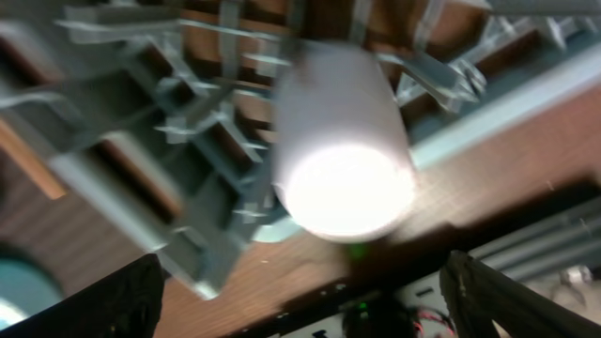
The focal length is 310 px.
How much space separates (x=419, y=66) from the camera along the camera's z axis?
174mm

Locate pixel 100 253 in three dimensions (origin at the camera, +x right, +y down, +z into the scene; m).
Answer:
(-0.203, 0.089, 0.312)

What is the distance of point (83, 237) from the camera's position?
0.303 metres

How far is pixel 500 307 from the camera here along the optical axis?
64 millimetres

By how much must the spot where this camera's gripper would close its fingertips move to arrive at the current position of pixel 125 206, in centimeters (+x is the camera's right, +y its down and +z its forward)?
(-8.7, -1.5, 5.8)

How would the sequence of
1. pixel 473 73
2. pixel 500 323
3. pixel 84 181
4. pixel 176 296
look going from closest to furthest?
pixel 500 323 < pixel 84 181 < pixel 473 73 < pixel 176 296

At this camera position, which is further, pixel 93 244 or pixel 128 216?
pixel 93 244

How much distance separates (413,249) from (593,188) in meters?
0.137

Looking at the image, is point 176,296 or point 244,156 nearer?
point 244,156

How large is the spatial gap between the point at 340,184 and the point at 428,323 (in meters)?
0.199

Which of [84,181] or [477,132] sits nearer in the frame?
[84,181]

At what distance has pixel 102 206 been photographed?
0.151 m

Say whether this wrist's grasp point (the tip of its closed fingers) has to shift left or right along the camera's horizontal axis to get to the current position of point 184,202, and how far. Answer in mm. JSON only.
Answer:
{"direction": "left", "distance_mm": 71}

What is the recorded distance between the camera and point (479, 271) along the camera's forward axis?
0.243 ft

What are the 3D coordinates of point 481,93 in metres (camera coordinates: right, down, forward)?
(0.113, -0.046, 0.187)

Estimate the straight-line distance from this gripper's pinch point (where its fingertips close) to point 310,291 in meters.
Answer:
0.230

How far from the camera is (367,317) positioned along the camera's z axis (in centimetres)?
27.6

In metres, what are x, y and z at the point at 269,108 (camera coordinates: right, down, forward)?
(-0.021, -0.043, 0.221)

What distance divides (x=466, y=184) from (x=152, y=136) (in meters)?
0.229

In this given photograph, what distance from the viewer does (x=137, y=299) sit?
0.082 metres

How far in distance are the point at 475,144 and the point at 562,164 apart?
0.215 ft

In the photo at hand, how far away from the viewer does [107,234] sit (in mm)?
297

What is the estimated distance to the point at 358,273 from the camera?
288mm

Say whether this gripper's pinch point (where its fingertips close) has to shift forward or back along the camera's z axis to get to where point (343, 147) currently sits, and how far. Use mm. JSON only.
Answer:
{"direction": "forward", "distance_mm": 31}

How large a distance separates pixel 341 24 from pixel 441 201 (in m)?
0.155

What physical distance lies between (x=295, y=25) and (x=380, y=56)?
5.7 cm

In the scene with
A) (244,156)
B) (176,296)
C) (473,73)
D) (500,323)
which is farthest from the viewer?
(176,296)
